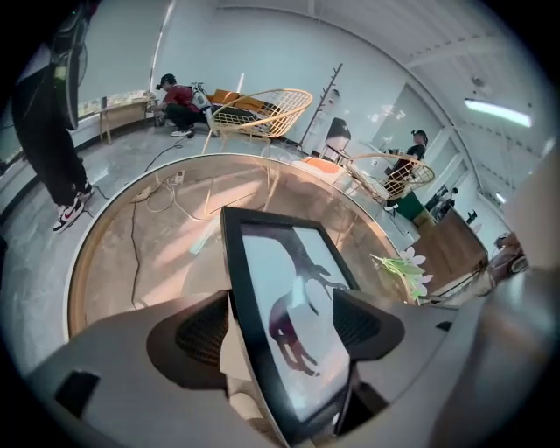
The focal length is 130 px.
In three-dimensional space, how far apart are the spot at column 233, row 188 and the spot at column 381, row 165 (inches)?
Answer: roughly 109.4 inches
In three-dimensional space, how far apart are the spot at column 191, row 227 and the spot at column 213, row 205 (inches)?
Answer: roughly 8.3 inches
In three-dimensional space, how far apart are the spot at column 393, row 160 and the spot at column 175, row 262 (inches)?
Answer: roughly 136.0 inches
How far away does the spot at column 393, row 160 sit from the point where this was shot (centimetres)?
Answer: Depth: 205.5 centimetres.
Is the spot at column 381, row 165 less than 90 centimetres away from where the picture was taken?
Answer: nope
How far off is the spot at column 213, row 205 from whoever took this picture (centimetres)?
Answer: About 75.9 centimetres.
